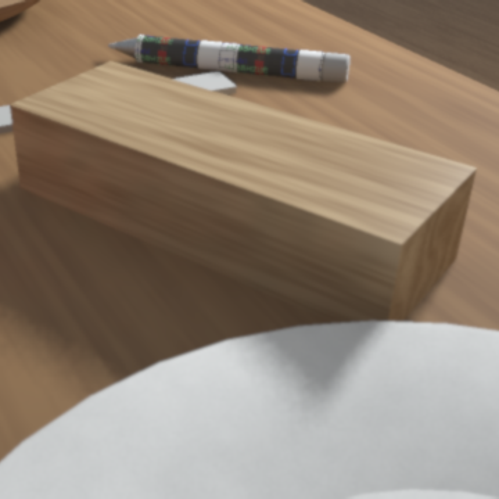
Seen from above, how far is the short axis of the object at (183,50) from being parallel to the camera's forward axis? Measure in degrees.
12°.
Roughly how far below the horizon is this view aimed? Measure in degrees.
33°.
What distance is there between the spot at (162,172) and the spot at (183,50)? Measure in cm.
19 centimetres.
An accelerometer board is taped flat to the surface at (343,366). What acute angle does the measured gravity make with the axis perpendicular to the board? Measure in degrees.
9°.
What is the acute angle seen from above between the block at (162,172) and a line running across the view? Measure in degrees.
34°.
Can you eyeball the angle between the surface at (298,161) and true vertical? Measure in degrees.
90°.
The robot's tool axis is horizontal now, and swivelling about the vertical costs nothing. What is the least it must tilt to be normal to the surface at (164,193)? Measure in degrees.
0°.
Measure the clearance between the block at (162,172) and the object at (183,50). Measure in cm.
9 centimetres.
